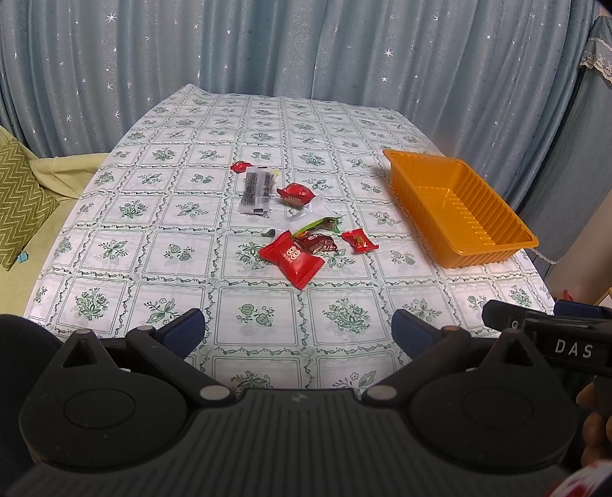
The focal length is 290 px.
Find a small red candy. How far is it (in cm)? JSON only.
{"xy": [294, 194], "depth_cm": 40.8}
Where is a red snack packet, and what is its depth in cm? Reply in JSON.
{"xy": [298, 264], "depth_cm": 33.0}
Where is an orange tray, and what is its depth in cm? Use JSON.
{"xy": [466, 223], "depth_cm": 47.1}
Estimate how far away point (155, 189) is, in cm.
43.1
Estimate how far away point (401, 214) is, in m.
0.460
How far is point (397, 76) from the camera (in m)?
0.841
